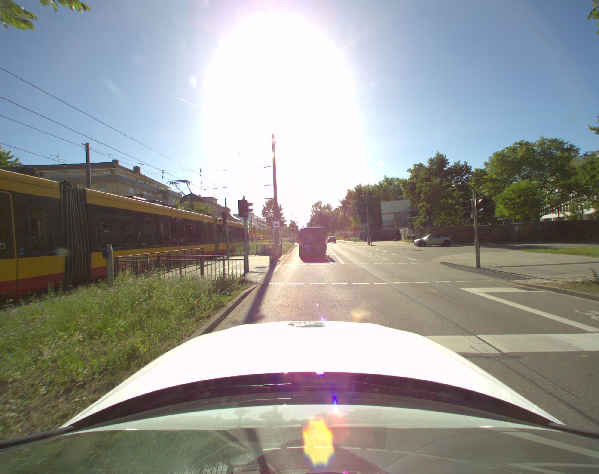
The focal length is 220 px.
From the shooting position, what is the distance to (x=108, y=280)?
6813 millimetres

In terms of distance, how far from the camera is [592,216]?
88.2 ft

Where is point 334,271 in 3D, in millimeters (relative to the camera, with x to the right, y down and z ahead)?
(1385, 1550, 9925)

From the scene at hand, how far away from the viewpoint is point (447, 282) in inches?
285

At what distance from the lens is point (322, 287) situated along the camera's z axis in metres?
6.76

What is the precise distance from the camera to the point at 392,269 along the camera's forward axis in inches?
393

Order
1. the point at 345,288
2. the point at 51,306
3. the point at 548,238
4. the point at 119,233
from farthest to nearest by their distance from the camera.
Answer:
the point at 548,238
the point at 119,233
the point at 345,288
the point at 51,306

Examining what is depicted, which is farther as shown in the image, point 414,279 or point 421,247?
point 421,247

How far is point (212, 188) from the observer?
18494mm

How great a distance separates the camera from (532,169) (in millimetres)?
42263

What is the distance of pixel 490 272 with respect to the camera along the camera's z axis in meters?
8.73

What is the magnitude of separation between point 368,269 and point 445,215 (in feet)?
97.4

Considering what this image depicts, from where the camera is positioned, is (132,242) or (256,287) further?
(132,242)

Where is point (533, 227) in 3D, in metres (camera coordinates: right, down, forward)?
(27.38, -0.93, 26.70)

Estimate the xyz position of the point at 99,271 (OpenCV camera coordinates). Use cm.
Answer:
(-694, 119, 760)

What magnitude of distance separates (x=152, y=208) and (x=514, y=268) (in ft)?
53.3

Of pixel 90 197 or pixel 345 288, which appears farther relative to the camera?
pixel 90 197

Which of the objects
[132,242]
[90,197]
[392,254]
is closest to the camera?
[90,197]

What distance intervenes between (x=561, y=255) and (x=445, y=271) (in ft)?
31.9

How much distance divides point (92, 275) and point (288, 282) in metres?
6.47

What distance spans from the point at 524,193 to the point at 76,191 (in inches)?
1570

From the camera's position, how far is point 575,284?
6.06 m

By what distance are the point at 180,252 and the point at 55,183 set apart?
6.54 m
